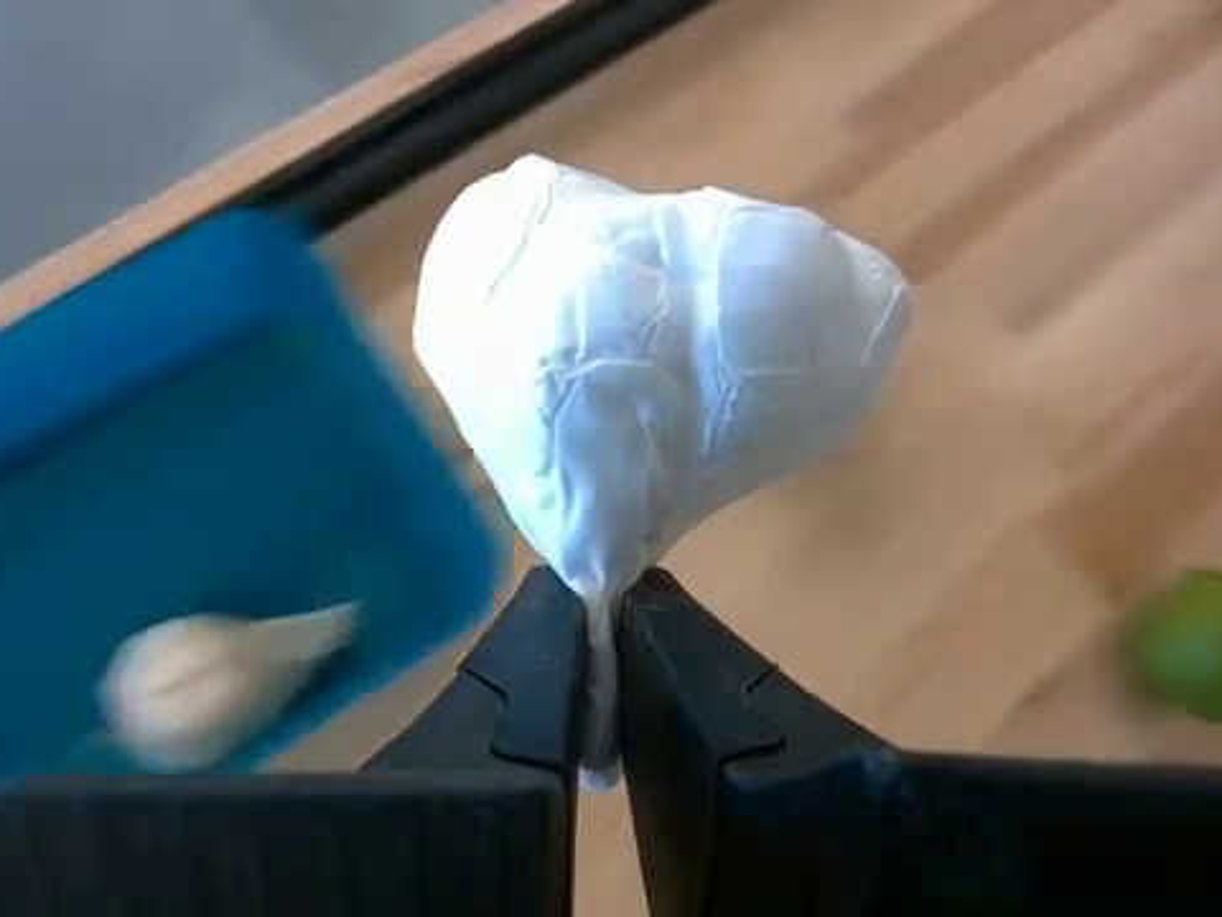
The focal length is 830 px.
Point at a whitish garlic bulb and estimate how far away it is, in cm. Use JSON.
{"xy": [212, 671], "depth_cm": 21.6}
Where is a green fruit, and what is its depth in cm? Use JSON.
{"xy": [1218, 632], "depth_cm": 25.9}
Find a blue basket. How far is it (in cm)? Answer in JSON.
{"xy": [154, 459], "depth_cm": 26.4}
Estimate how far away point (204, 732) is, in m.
0.213
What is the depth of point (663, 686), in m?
0.072
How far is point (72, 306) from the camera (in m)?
0.210
